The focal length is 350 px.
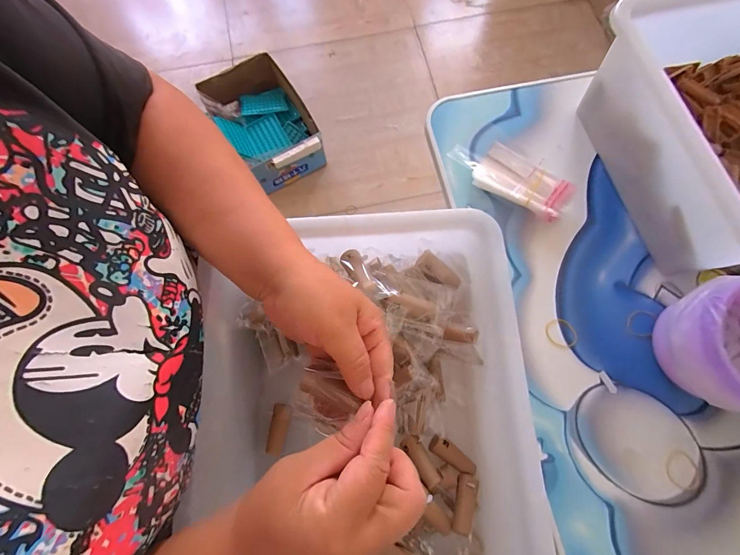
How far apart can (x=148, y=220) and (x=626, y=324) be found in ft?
1.480

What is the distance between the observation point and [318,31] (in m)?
1.188

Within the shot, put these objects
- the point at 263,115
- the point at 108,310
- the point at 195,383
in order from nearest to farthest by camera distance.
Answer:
1. the point at 108,310
2. the point at 195,383
3. the point at 263,115

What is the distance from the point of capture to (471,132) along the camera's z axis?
1.373 feet

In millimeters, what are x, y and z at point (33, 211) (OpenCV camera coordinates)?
(-174, -34, 180)

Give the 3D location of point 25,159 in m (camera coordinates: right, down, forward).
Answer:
(-0.174, -0.060, 0.176)

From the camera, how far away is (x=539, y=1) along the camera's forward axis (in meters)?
1.262

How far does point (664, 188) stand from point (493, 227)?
193 mm

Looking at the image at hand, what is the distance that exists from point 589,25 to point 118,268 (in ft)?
5.304

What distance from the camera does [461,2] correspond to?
1.188m

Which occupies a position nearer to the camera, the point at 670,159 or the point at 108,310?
the point at 108,310

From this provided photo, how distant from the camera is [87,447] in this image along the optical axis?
0.184 metres

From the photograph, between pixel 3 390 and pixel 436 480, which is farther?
pixel 436 480

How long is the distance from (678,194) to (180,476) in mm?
491

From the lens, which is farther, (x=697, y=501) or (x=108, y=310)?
(x=697, y=501)

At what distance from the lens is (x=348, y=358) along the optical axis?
0.761ft

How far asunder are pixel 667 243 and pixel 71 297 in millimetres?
527

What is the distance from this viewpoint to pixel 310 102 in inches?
40.66

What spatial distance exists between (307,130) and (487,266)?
0.811 m

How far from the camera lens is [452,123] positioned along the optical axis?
431 millimetres

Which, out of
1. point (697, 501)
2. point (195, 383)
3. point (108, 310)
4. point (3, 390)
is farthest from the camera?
point (697, 501)

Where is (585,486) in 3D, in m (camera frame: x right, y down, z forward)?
(0.202, 0.196, 0.325)

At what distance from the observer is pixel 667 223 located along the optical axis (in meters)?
0.372
